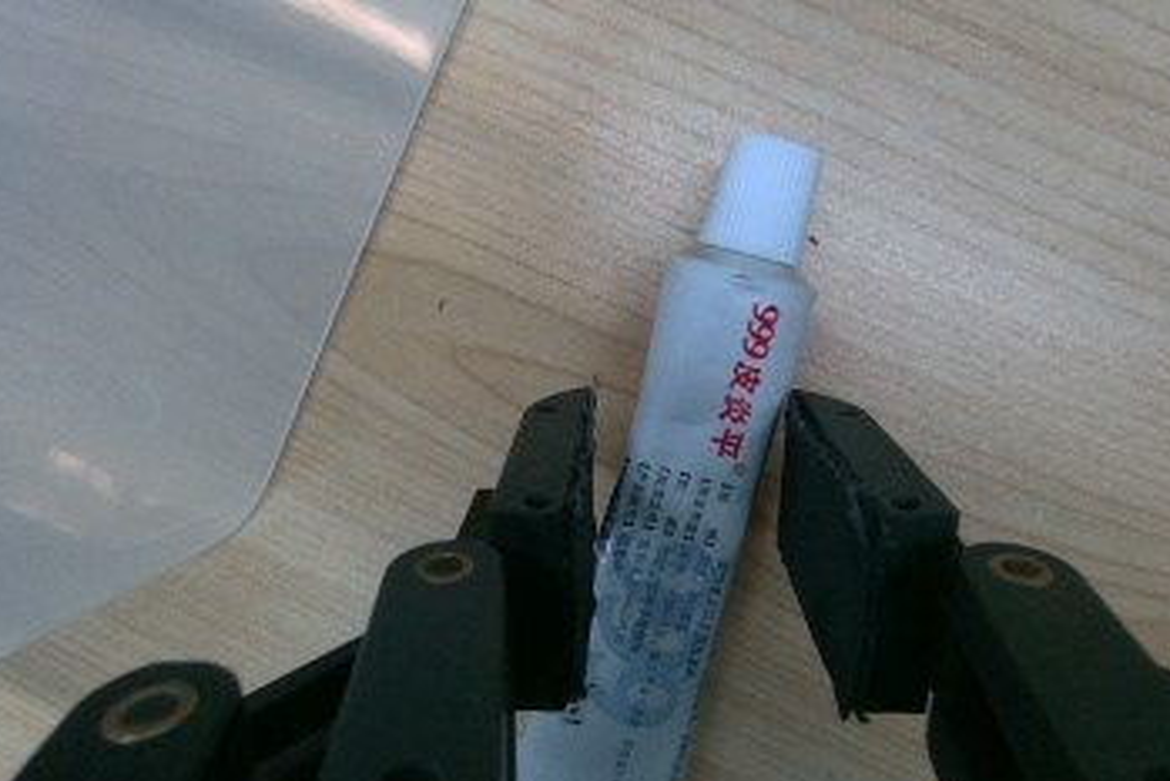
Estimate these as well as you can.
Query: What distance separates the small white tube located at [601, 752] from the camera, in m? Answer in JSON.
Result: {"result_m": 0.094}
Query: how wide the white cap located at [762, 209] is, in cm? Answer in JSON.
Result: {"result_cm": 1.2}
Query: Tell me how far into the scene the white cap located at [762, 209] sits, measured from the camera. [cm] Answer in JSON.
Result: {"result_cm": 8.9}
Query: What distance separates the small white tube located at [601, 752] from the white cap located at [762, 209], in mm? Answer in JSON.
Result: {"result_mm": 72}
